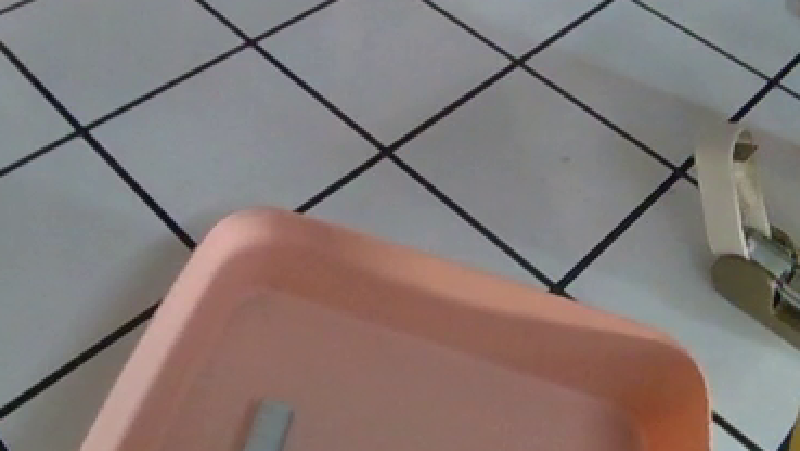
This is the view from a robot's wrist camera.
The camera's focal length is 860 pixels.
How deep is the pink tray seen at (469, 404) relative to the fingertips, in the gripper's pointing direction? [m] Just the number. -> 0.166
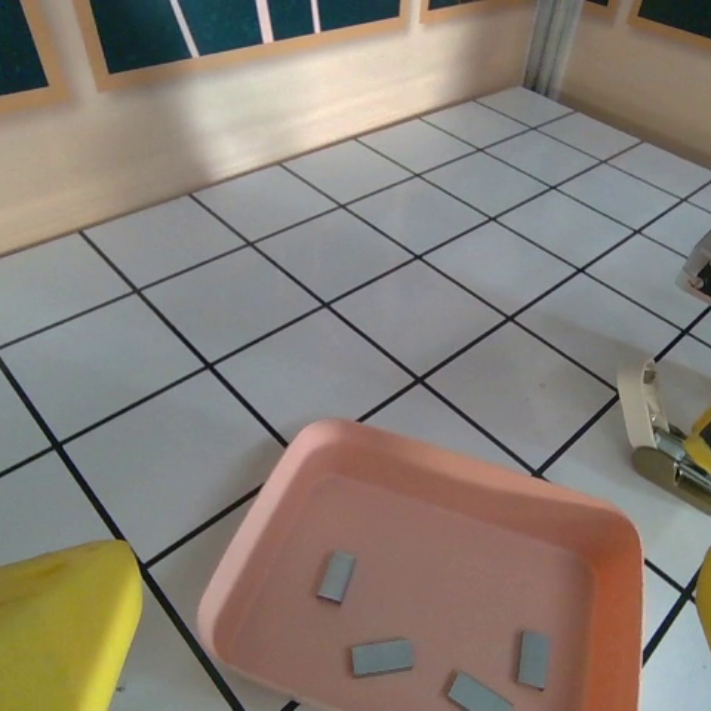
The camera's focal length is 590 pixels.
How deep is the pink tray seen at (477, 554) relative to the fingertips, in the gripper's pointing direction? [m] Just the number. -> 0.165
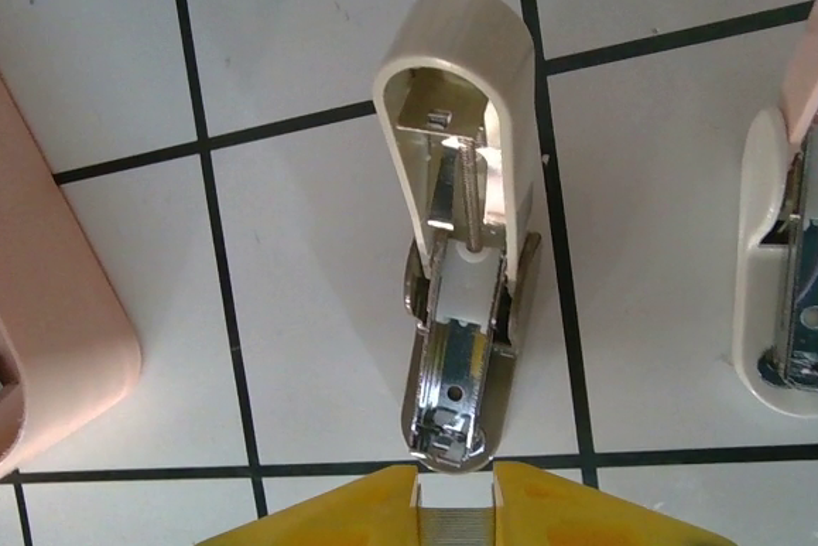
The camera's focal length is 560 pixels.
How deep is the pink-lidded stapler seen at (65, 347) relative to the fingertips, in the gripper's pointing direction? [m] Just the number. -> 0.057
